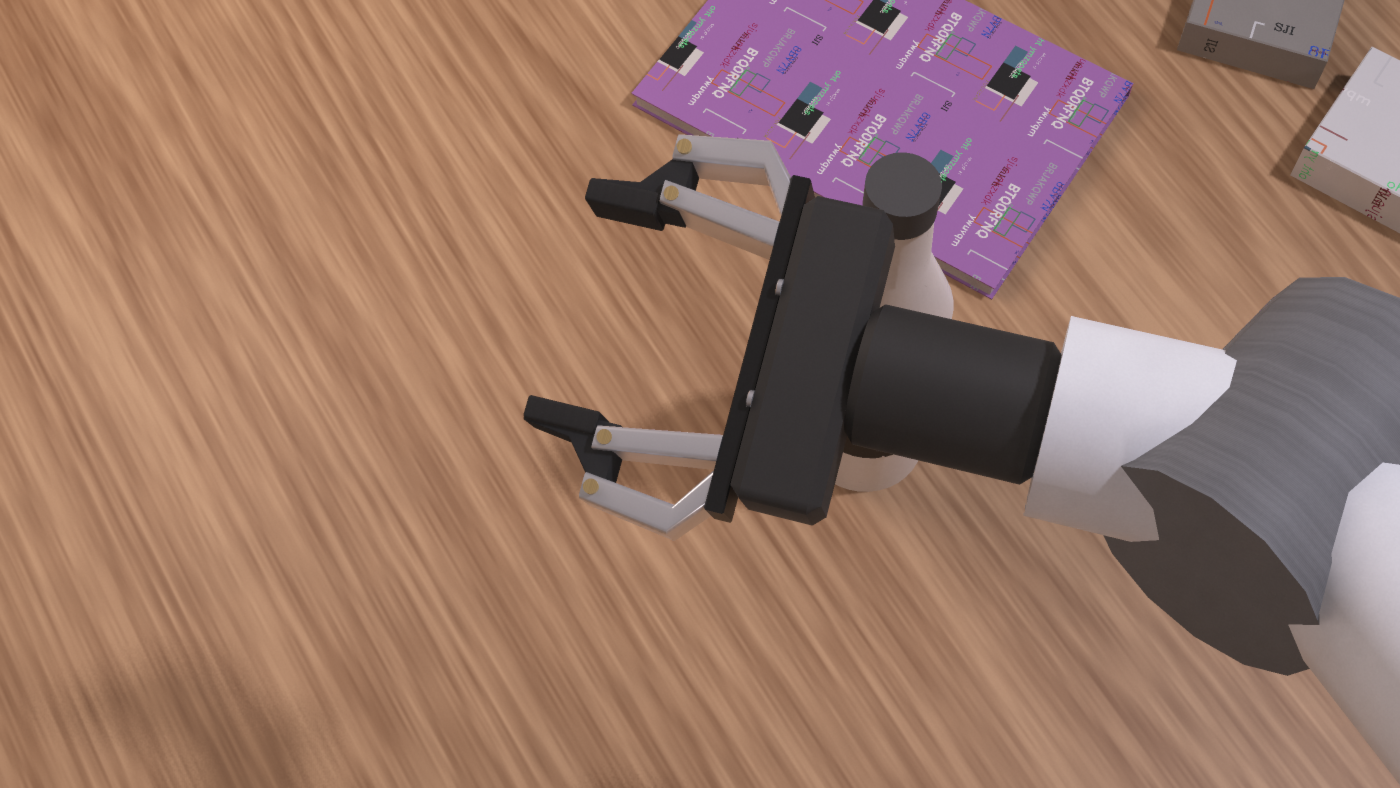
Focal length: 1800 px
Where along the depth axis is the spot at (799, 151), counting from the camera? 0.975 metres
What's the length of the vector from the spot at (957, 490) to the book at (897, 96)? 0.233 metres
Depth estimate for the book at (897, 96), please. 0.990 metres
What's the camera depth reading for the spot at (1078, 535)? 0.884 metres
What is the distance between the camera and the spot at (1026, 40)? 1.006 metres
